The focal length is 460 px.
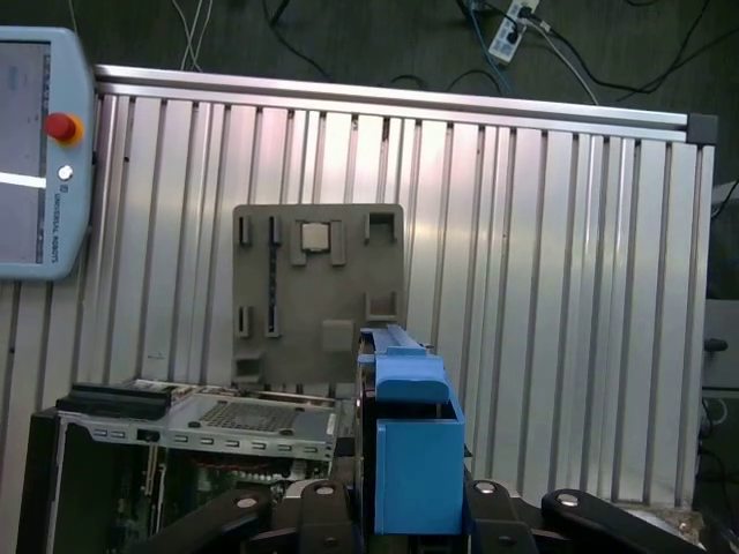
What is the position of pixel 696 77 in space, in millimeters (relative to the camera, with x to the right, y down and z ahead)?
(1056, -655, 1450)

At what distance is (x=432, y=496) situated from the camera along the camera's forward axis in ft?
0.354

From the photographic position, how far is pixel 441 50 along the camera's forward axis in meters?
1.428

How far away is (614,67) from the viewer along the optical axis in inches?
56.92

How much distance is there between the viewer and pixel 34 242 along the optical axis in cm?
52.8

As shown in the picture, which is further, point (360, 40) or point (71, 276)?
point (360, 40)

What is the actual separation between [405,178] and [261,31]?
1.144 m

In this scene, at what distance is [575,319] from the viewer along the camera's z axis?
0.568 m

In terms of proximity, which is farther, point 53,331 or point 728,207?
point 728,207

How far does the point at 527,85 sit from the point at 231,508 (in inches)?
62.43

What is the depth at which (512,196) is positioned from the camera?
0.573 meters

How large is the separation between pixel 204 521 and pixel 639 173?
63.9 cm

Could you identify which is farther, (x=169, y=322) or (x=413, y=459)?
(x=169, y=322)

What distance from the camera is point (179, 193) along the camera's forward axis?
1.862 feet

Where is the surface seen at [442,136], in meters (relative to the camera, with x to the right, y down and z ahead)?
(0.095, -0.183, 0.574)

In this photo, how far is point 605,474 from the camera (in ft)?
1.846

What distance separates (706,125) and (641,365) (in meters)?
0.317

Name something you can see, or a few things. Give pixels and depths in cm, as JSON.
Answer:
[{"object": "disk", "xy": [415, 463], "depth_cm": 10.9}, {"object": "power strip", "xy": [505, 30], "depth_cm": 141.0}]
